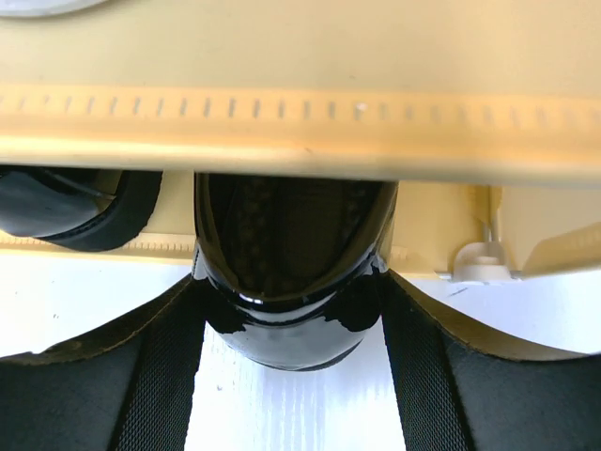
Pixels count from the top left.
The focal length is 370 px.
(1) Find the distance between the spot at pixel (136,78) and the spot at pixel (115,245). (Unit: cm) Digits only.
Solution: 17.2
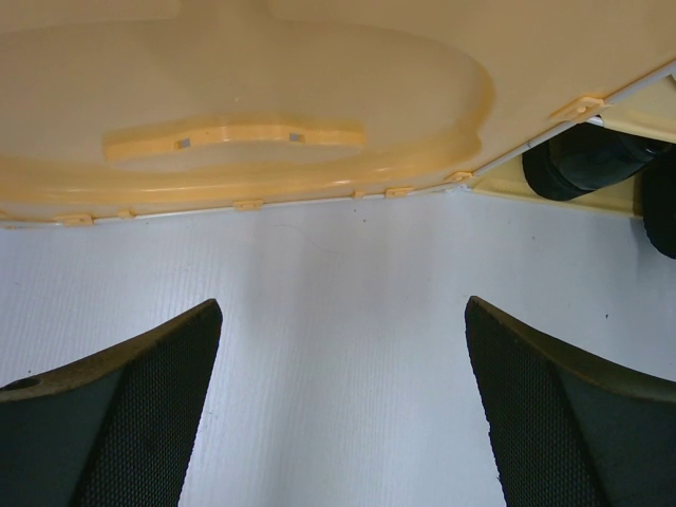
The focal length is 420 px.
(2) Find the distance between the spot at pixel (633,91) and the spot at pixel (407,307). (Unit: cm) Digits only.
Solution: 22.8
